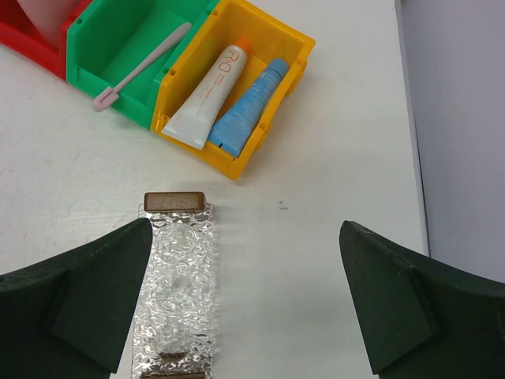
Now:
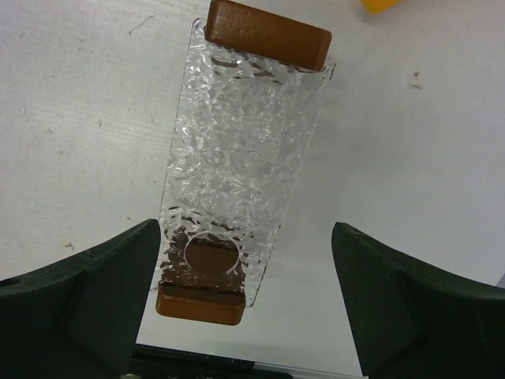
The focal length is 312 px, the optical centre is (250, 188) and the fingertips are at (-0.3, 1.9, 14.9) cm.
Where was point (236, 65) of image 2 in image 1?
[163, 219]
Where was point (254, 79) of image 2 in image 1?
[173, 224]
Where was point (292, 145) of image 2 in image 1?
[206, 258]
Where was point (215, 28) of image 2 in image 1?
[148, 205]
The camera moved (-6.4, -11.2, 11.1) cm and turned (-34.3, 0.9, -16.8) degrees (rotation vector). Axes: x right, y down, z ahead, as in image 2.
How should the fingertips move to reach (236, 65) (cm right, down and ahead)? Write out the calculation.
In image 1: (163, 219)
Lens distortion: small
Without the rotation = (163, 219) rotated by (34.3, -0.9, 16.8) degrees = (168, -14)
Shift in y = -14 − 65 = -79 px
Pixels from centre = -14 − 188 = -202 px
Depth = (focal length × move down − pixels from centre × move ahead) ÷ shift = (312 × (-11.2) − (-202) × 11.1) ÷ (-79) = (-3494.4 − (-2242.2)) ÷ (-79) = -1252.2 ÷ (-79) = 15.9 cm
Right of the camera = (x − centre x) × depth ÷ focal length = (236 − 250) × 15.9 ÷ 312 = -0.7 cm
Down from the camera = (y − centre y) × depth ÷ focal length = (65 − 188) × 15.9 ÷ 312 = -6.3 cm
Offset = (right, down, depth) − fingertips = (-0.7, -6.3, 15.9) − (-0.3, 1.9, 14.9) = (-0.4, -8.2, 1.0) cm
Between the fingers? no
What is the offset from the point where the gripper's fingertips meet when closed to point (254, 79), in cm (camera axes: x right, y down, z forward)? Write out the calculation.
In image 1: (173, 224)
Lens distortion: small
Without the rotation = (173, 224) rotated by (34.3, -0.9, 16.8) degrees = (179, -4)
Shift in y = -4 − 79 = -83 px
Pixels from centre = -4 − 188 = -192 px
Depth = (focal length × move down − pixels from centre × move ahead) ÷ shift = (312 × (-11.2) − (-192) × 11.1) ÷ (-83) = (-3494.4 − (-2131.2)) ÷ (-83) = -1363.2 ÷ (-83) = 16.4 cm
Right of the camera = (x − centre x) × depth ÷ focal length = (254 − 250) × 16.4 ÷ 312 = 0.2 cm
Down from the camera = (y − centre y) × depth ÷ focal length = (79 − 188) × 16.4 ÷ 312 = -5.7 cm
Offset = (right, down, depth) − fingertips = (0.2, -5.7, 16.4) − (-0.3, 1.9, 14.9) = (0.5, -7.6, 1.5) cm
Between the fingers? no
